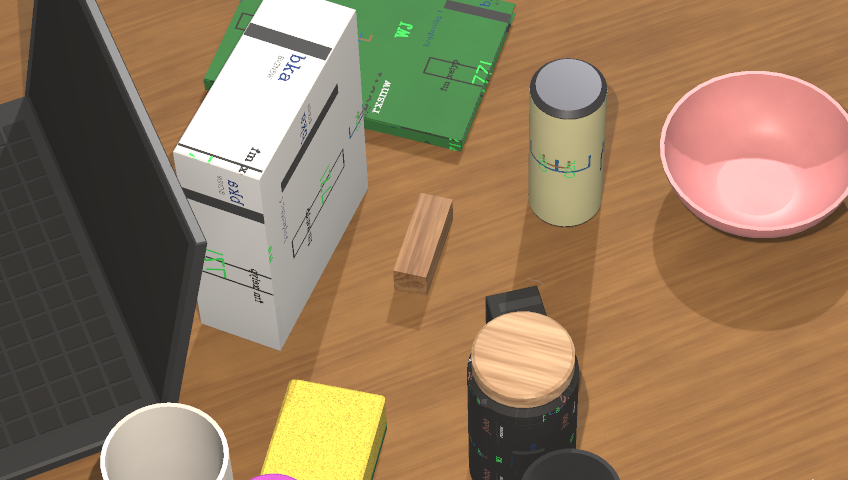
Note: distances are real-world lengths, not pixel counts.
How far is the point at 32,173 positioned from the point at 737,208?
51.1cm

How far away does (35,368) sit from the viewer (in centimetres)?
185.6

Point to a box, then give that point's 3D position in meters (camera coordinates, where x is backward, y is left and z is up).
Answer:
(276, 165), at (-1.735, 0.095, 0.048)

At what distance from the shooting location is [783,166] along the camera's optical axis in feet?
6.40

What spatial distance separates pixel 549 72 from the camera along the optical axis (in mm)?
1841

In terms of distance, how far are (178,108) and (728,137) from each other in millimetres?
408

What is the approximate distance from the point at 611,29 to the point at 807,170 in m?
0.20

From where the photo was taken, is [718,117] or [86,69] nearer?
[86,69]

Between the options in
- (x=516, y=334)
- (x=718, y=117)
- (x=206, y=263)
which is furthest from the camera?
(x=718, y=117)

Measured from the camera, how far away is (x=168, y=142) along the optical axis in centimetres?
198.3

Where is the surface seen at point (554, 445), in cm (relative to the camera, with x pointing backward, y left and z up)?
(-173.4, -8.4, -13.3)

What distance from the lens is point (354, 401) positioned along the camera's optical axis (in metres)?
1.80

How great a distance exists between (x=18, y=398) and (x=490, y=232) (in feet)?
1.17

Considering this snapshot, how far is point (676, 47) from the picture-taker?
6.640ft

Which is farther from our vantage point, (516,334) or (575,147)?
(575,147)

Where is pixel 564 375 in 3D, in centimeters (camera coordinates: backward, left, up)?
(-168.8, -8.8, -8.5)

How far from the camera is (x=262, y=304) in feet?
6.01

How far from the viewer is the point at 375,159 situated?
1.97 meters

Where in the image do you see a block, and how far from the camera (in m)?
(423,244), 1.895 m
